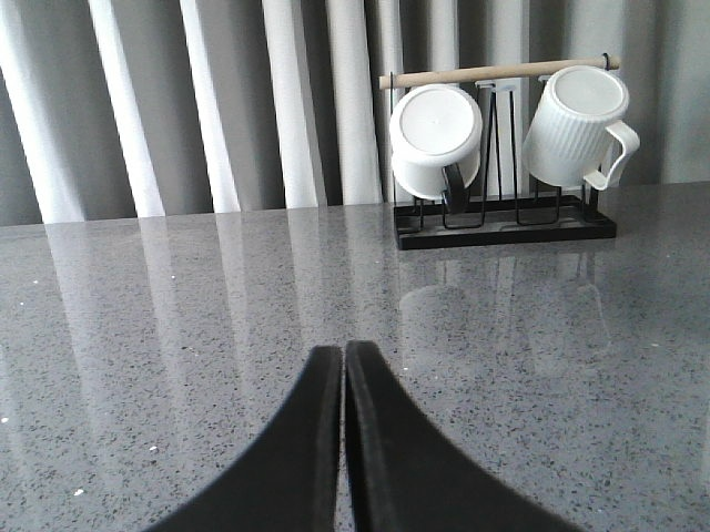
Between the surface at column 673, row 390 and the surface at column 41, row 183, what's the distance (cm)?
81.3 cm.

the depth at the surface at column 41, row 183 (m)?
0.796 m.

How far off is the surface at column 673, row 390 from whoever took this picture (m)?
0.319 m.

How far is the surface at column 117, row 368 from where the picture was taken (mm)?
396 mm.

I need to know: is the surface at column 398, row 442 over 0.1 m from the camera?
No.

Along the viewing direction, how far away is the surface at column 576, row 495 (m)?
0.250 m.

